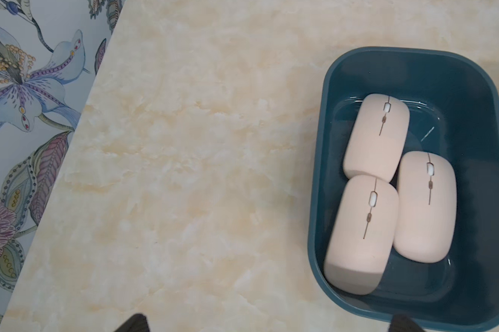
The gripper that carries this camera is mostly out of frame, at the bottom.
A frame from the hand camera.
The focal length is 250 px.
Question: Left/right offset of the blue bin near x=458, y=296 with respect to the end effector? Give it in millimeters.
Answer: Right: 172 mm

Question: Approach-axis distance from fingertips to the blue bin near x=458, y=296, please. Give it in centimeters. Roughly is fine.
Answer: 10 cm

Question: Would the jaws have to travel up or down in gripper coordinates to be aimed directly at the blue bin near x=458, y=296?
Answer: Down

